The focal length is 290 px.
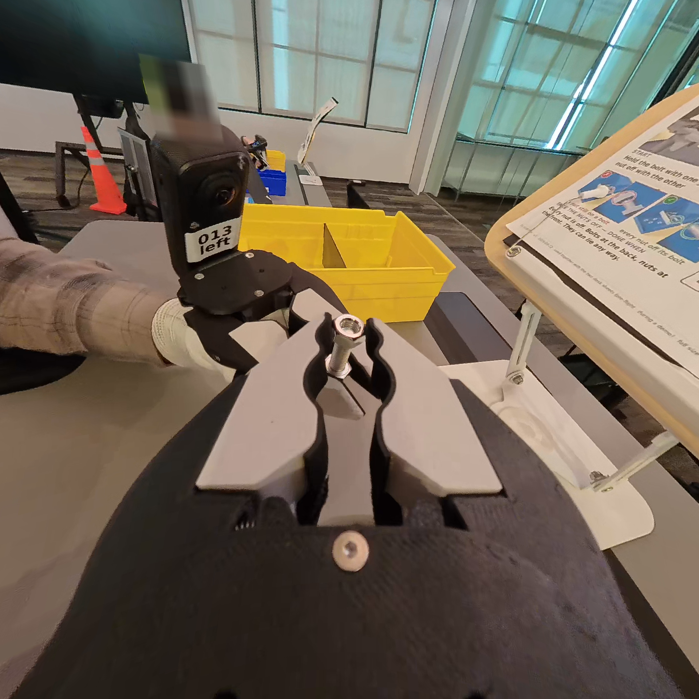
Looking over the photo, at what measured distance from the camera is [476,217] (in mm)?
4466

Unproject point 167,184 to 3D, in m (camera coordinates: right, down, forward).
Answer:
(-0.092, -0.083, 0.148)

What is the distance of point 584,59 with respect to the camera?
415.7 cm

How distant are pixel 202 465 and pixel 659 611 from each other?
0.373m

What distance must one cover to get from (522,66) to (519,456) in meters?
6.114

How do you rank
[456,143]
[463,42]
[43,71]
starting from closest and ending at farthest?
1. [43,71]
2. [463,42]
3. [456,143]

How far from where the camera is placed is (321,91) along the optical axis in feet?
13.477

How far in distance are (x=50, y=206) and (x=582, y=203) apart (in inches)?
166.70

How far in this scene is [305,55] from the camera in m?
3.826

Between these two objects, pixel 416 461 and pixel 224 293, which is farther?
pixel 224 293

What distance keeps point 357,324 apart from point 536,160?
20.965 feet

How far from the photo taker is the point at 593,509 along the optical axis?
283 millimetres

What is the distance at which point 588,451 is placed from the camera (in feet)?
1.082

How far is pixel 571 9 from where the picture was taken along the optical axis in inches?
148.40

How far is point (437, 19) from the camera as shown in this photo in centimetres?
384.4

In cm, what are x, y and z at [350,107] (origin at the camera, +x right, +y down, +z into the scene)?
(1.9, -355.1, 430.4)

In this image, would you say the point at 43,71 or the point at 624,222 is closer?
the point at 624,222

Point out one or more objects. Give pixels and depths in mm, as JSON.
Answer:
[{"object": "nut", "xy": [348, 328], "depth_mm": 154}]
